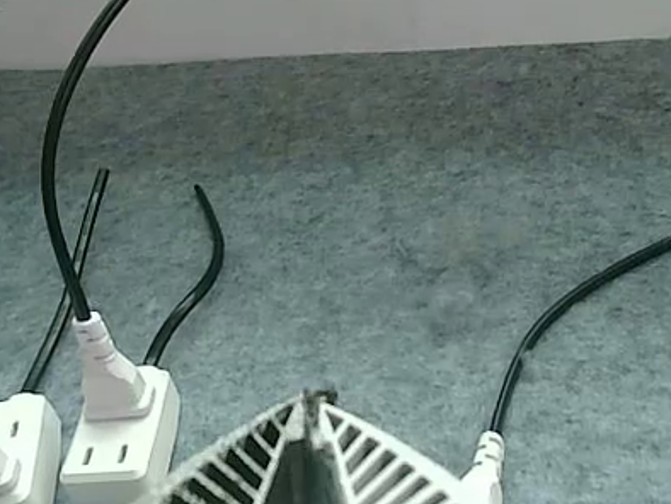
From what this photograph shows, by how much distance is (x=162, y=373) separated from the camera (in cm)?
27.5

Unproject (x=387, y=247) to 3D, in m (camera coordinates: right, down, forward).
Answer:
(0.022, -0.002, 0.330)

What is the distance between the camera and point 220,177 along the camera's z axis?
0.393 meters

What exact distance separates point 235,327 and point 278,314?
0.71 inches

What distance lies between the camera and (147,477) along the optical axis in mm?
240

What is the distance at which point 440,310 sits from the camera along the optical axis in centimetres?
29.6

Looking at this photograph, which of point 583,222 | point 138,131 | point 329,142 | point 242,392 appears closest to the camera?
point 242,392

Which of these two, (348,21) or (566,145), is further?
(348,21)

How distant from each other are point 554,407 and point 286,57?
30.1 centimetres

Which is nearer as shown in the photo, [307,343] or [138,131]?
[307,343]

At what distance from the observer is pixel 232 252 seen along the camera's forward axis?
13.62 inches

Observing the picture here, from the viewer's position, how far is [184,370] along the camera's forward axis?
29.6 centimetres

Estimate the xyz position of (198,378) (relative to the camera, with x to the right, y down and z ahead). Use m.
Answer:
(-0.052, 0.049, 0.291)

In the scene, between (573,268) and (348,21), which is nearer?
(573,268)

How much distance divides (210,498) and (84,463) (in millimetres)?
158

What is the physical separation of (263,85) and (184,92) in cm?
5.0

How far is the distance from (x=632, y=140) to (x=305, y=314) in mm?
173

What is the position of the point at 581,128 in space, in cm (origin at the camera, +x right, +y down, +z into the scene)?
(11.7, -5.8, 37.1)

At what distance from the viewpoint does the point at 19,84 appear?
51.6 centimetres

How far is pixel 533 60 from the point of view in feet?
1.398

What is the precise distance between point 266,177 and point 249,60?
0.423 feet

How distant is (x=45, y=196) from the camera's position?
8.97 inches

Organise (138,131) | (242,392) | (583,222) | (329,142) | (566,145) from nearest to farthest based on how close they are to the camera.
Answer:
(242,392)
(583,222)
(566,145)
(329,142)
(138,131)
